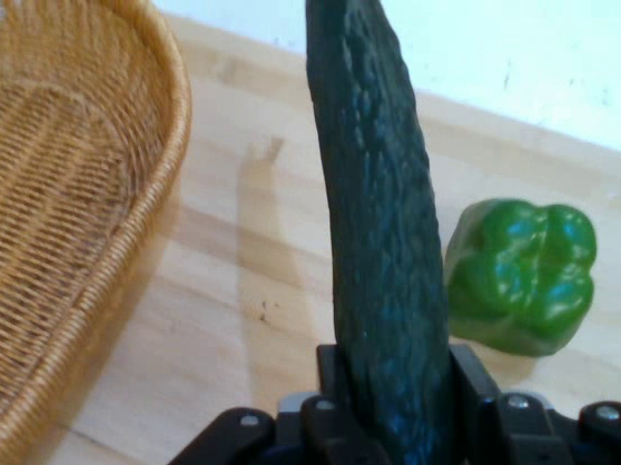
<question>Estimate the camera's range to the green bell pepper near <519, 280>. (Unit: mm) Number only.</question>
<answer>292</answer>
